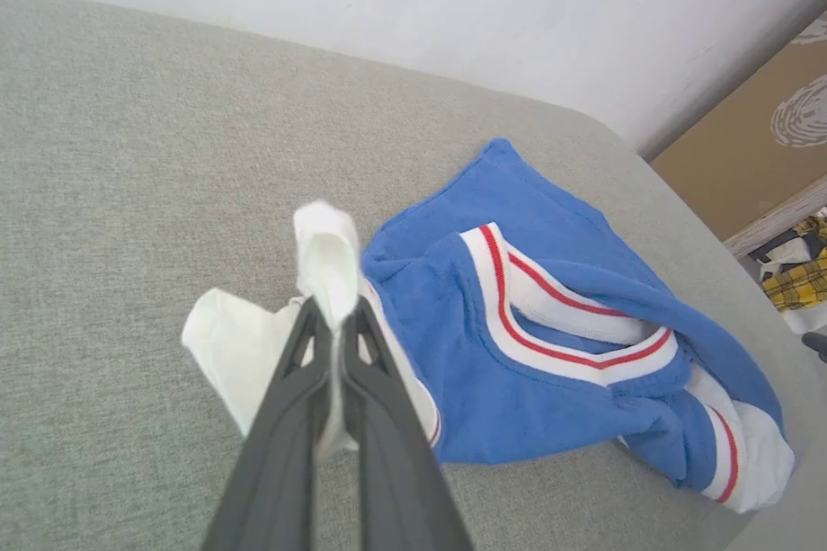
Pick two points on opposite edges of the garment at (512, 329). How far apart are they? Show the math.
Actual size ≈ 24.2 cm
Edge pixels: (394, 218), (679, 486)
Size in the image = √((679 − 394)² + (486 − 218)²) = 391 px
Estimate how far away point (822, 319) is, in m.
1.216
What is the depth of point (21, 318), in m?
0.163
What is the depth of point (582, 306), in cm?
26.0
